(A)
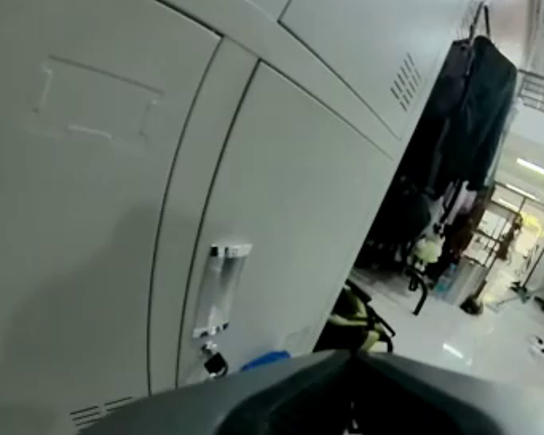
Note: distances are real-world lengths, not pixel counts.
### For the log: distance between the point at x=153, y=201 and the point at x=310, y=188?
0.150 meters.

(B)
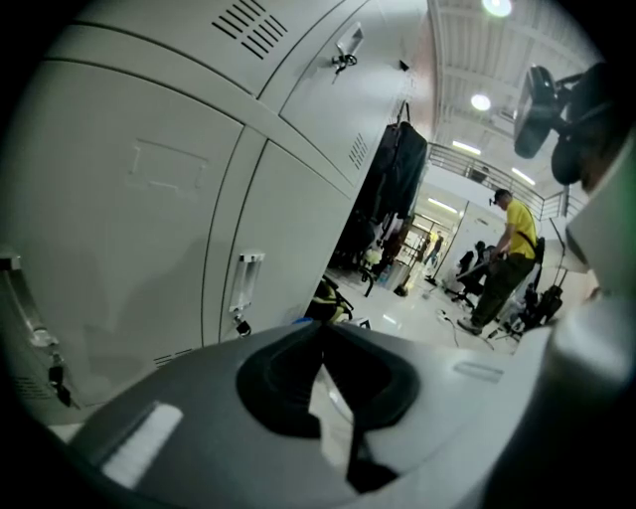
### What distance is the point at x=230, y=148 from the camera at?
0.117 meters.

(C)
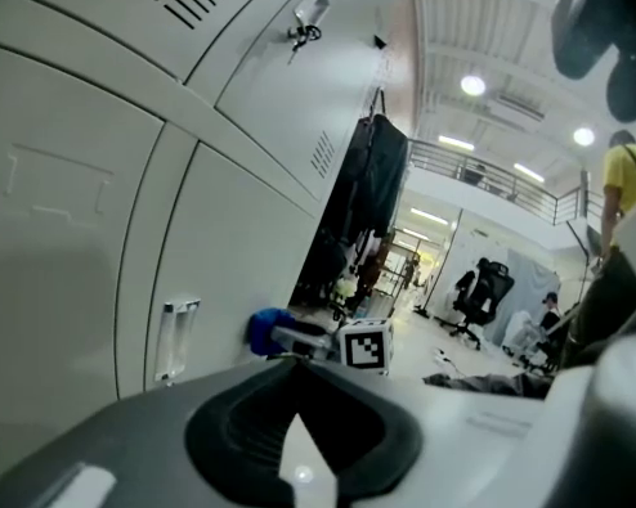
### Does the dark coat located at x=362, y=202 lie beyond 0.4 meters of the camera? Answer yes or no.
Yes.

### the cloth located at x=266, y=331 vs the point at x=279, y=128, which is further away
The cloth located at x=266, y=331.

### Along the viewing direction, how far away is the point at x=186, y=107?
0.107 meters.

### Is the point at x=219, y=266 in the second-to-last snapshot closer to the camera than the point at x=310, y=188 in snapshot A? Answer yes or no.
Yes.

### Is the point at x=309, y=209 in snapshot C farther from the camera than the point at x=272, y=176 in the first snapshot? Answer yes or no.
Yes.

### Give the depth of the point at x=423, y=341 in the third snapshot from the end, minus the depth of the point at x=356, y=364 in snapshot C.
0.453 meters.

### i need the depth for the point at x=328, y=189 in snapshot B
0.276 meters.

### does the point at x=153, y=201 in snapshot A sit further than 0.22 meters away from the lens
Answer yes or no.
No.

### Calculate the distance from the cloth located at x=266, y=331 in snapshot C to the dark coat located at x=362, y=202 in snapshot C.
0.858 meters.

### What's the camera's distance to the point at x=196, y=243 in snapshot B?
0.135 meters.

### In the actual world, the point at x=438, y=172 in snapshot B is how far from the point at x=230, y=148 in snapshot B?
4.337 meters.

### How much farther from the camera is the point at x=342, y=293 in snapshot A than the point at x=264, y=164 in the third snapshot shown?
0.296 meters.

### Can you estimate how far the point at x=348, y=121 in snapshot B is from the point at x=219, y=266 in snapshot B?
0.319 meters.

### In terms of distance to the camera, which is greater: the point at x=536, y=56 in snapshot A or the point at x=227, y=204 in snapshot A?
The point at x=536, y=56 in snapshot A.

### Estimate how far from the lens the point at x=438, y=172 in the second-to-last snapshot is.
2.781 meters.

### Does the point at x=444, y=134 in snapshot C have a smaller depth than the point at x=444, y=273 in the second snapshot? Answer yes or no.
No.

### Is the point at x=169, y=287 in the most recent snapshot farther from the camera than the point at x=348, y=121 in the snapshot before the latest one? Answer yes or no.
No.

